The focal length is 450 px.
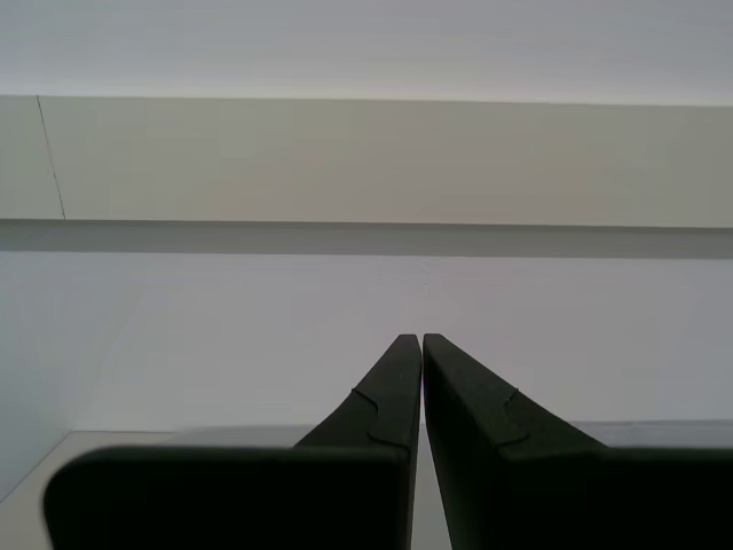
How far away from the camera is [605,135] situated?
40.2cm

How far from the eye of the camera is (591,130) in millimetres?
400

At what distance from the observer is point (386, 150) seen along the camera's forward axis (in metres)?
0.404

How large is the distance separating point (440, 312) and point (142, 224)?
334mm

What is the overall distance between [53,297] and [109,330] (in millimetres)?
68

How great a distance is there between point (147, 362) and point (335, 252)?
260 mm

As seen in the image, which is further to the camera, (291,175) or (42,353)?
(42,353)

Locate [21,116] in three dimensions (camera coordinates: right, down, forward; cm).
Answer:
(-31.2, -14.4, 39.2)

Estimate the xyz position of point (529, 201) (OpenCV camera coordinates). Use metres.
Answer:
(0.145, -0.074, 0.423)

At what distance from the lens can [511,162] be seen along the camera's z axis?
409 mm

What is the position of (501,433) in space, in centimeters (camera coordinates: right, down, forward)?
(1.7, 2.1, 6.0)

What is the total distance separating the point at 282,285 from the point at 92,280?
0.208 m

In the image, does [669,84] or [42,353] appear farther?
[42,353]

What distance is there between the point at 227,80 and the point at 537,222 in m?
0.319

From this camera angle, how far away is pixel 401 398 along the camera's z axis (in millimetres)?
71

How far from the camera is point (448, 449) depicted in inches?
3.10

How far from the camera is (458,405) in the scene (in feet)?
0.234

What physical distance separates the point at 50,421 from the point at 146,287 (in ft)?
0.756

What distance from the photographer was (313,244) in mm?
479

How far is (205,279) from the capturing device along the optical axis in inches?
19.28

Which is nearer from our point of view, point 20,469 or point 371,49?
point 371,49
